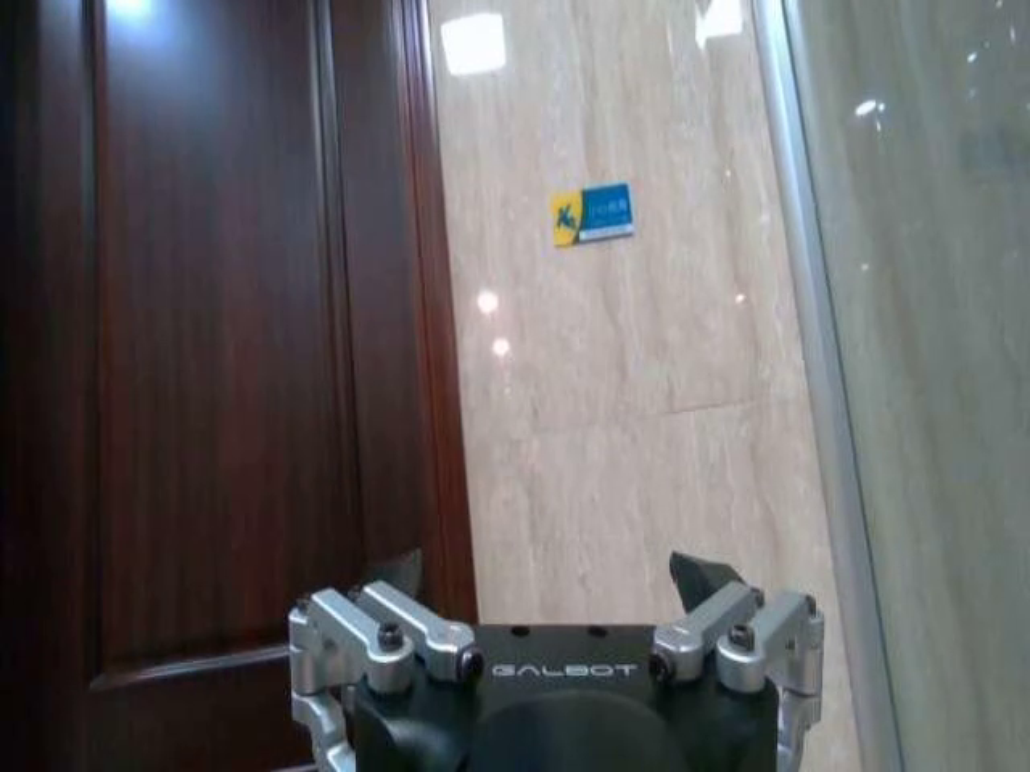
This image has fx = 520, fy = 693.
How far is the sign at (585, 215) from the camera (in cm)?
79.6
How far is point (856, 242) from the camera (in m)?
0.711
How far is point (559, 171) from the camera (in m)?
0.808
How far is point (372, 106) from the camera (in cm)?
91.7
